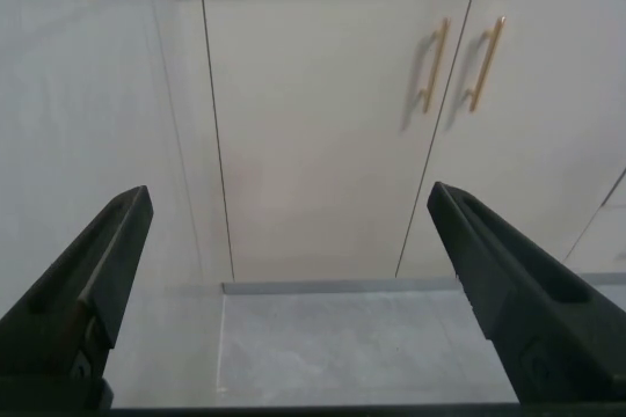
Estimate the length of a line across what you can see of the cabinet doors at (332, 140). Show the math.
Real size ≈ 37.7 cm
Opposite edges: (219, 140), (428, 140)
Apparent size = 428 − 219 = 209 px
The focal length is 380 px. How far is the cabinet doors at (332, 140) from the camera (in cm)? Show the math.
Depth = focal length × real size ÷ apparent size = 380 × 37.7 ÷ 209 = 68.5 cm
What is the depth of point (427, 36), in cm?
57.1
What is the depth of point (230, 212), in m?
0.766
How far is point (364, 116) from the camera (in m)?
0.652
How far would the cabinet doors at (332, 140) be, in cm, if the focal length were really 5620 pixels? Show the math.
Depth = focal length × real size ÷ apparent size = 5620 × 37.7 ÷ 209 = 1013.8 cm
